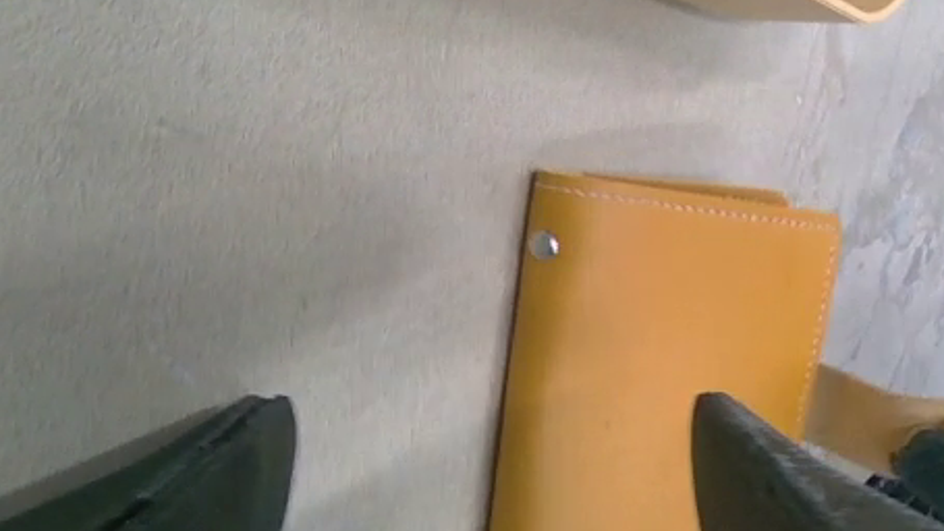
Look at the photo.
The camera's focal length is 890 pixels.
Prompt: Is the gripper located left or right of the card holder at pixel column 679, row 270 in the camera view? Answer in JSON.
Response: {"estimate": "left"}

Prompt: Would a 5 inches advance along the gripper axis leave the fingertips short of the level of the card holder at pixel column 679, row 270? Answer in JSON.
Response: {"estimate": false}

